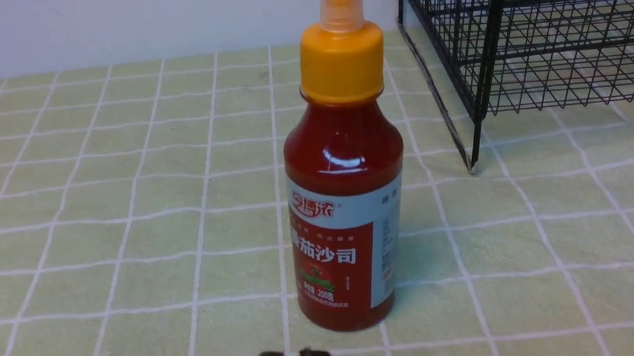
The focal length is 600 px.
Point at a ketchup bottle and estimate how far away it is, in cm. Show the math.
Pixel: (344, 148)
Opposite edges: (286, 165), (401, 165)
Size in pixels = 401 - 286 = 115 px
Real size: about 4.7 cm
Depth = focal length * real size / size in pixels = 600 * 4.7 / 115 = 24.5 cm
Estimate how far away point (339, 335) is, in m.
0.294
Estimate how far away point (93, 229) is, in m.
0.373
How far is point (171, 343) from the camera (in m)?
0.300
